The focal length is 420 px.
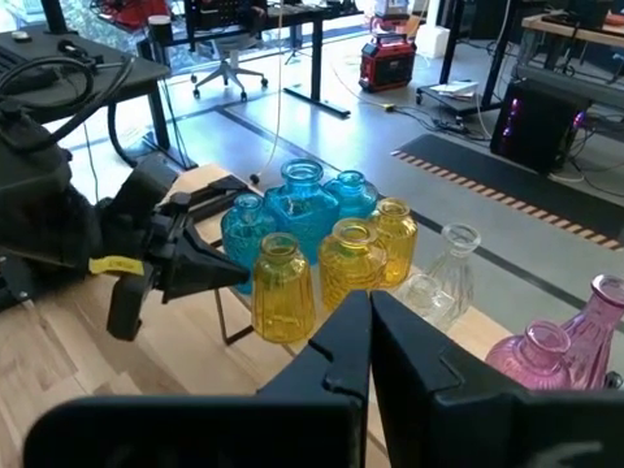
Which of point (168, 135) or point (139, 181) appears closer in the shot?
point (139, 181)

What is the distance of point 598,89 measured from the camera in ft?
8.079

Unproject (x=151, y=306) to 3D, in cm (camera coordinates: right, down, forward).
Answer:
(-24.8, 11.2, 66.4)

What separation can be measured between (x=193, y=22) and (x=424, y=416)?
8.027 feet

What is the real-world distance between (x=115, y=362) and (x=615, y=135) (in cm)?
362.4

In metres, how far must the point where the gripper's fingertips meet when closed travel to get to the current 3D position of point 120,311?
0.257

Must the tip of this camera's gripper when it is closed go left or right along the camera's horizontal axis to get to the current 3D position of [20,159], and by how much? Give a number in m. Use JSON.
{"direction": "left", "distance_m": 0.215}

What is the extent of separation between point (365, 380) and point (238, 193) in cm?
85.2

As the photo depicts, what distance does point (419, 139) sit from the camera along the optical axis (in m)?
3.105

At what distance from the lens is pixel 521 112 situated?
271.9 centimetres

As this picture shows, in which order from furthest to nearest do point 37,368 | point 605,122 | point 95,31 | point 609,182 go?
point 605,122 → point 609,182 → point 95,31 → point 37,368

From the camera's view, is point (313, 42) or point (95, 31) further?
point (313, 42)

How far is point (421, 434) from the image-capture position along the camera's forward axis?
0.209ft

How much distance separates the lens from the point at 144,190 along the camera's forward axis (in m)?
0.350

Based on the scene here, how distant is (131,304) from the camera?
31.0 cm

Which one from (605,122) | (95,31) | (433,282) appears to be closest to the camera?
(433,282)

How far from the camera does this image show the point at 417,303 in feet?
1.237

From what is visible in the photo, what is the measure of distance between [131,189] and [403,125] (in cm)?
319.7

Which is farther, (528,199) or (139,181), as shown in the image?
(528,199)

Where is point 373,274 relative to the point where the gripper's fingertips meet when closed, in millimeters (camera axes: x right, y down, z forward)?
(47, 23, 313)

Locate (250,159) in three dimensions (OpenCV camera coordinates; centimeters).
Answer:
(-40.8, -49.9, 283.8)

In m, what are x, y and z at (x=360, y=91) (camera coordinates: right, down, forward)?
(0.455, -1.316, 3.880)

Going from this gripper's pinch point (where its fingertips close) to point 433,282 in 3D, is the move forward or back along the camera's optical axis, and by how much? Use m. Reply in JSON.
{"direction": "forward", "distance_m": 0.287}

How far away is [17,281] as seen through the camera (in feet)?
2.179

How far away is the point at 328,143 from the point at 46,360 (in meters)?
2.639

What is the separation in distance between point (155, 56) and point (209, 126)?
1.024 meters

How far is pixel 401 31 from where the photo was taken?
4508 millimetres
